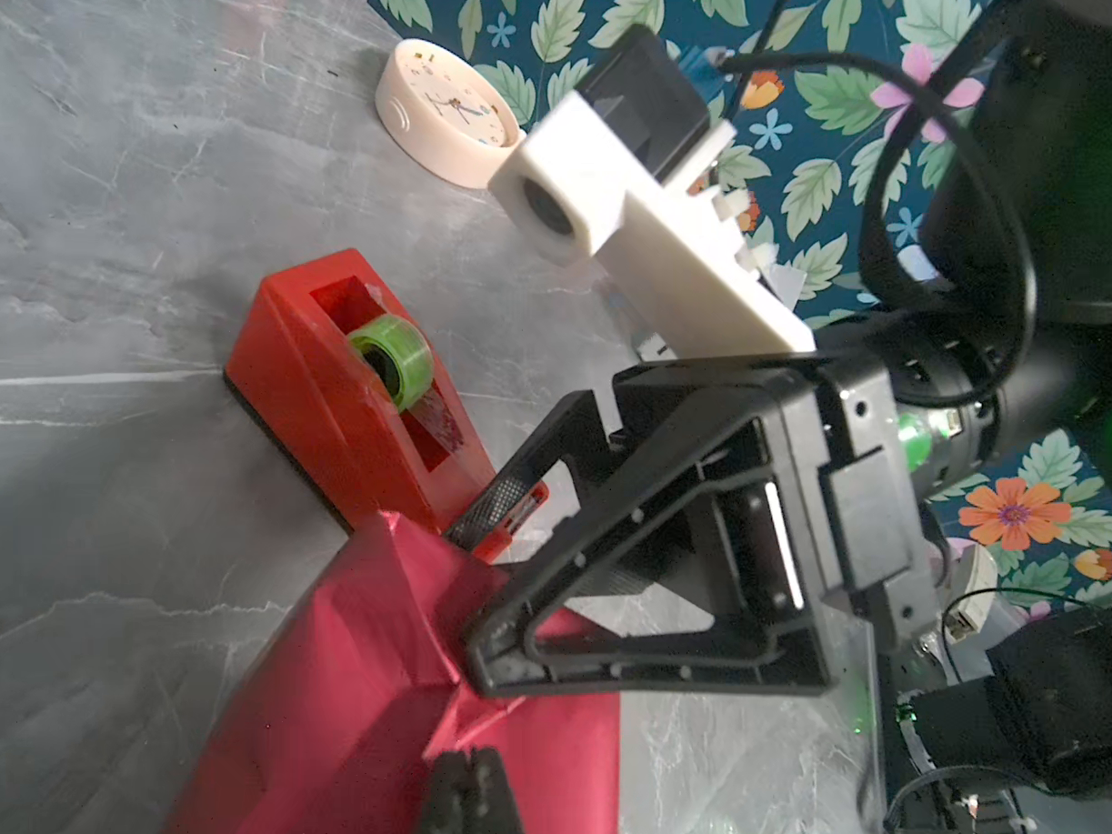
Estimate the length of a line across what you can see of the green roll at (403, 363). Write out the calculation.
Actual span ≈ 3.7 cm
Edges: (371, 320), (425, 392)
Span in pixels = sqrt((425 - 371)^2 + (392 - 320)^2) = 90 px
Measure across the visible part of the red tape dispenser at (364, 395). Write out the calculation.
Actual span ≈ 8.1 cm
Edges: (290, 455), (428, 344)
Span in pixels = sqrt((428 - 290)^2 + (455 - 344)^2) = 177 px
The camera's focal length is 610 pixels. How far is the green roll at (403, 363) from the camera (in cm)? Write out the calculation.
Distance from the camera = focal length * actual span / span in pixels = 610 * 3.7 / 90 = 25.1 cm
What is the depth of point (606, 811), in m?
0.126
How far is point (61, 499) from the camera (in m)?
0.230
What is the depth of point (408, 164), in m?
0.490
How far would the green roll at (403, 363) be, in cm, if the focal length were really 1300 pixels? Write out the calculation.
Distance from the camera = focal length * actual span / span in pixels = 1300 * 3.7 / 90 = 53.4 cm
